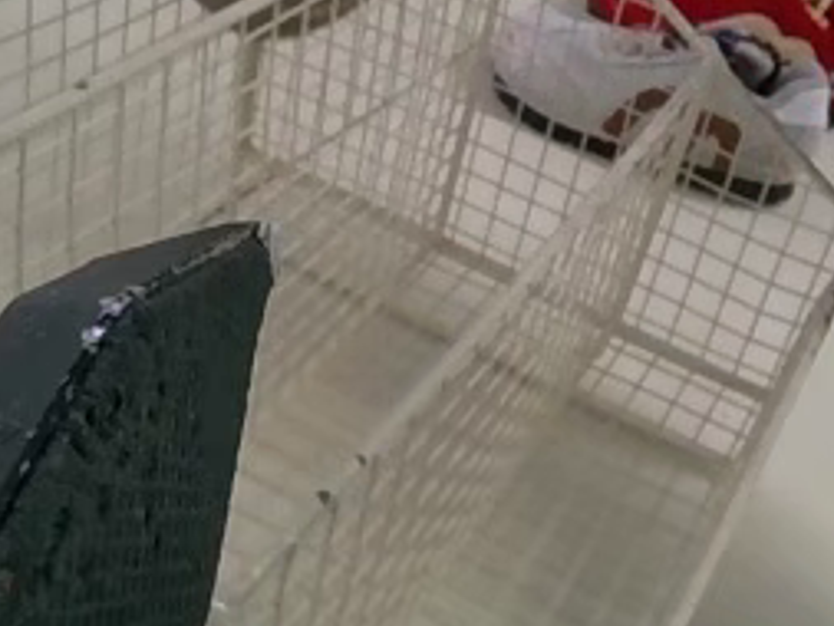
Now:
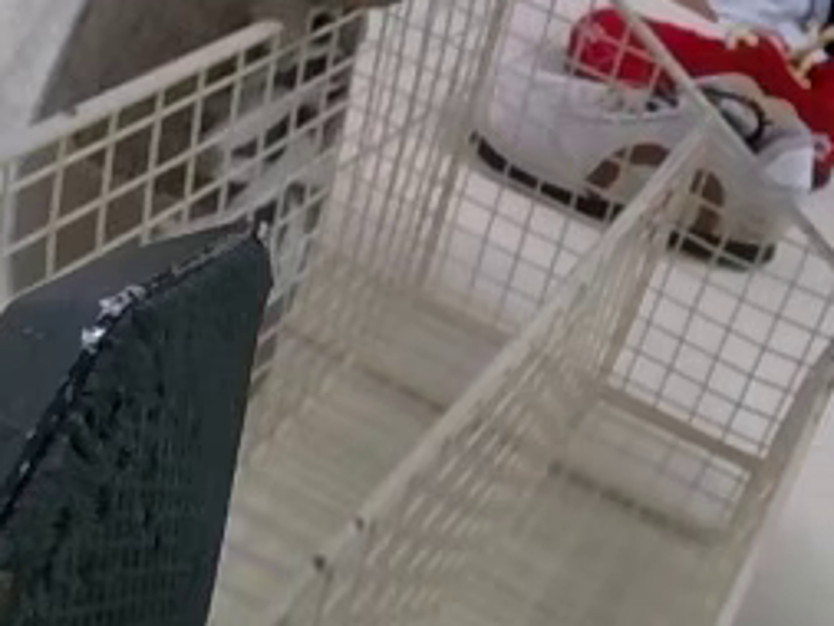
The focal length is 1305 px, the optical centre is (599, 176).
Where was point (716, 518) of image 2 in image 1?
[728, 449]
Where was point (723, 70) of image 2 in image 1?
[740, 12]
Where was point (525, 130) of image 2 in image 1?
[536, 78]
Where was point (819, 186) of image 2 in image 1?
out of view
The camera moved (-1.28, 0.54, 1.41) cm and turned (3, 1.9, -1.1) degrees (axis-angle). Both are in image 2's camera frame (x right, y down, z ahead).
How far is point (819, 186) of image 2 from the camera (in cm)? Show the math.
Match in image 1: out of view, so can't triangulate
Depth by eye ≈ 70.1 cm
